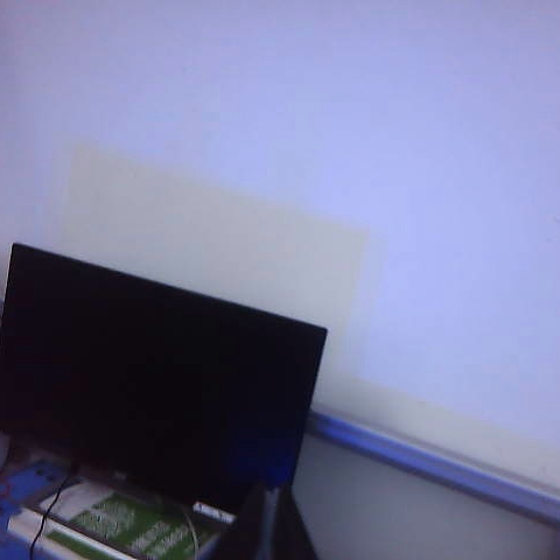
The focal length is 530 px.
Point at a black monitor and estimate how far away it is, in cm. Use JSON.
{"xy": [152, 385], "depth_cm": 80.7}
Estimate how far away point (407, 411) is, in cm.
81.8
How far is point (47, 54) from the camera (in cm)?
93.7
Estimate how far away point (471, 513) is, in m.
0.790
